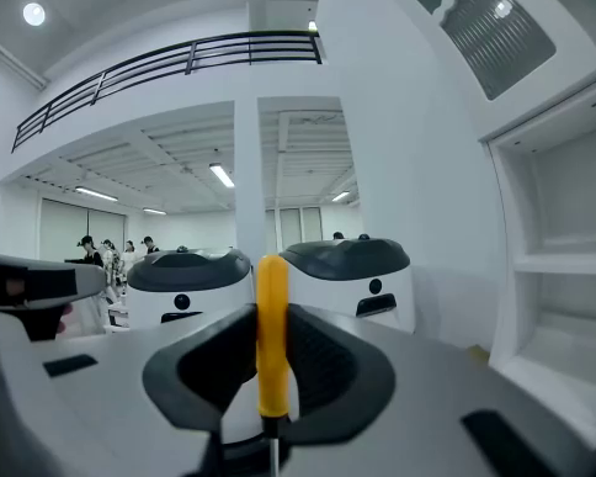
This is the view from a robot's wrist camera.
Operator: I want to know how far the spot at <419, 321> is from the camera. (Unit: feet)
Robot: 3ft.
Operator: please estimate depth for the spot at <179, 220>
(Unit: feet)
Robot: 18ft.
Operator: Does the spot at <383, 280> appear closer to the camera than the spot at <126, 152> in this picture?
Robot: Yes.
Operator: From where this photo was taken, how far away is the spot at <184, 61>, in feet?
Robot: 5ft.
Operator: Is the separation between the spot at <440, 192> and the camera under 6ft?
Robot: Yes.
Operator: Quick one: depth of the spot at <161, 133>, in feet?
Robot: 6ft.
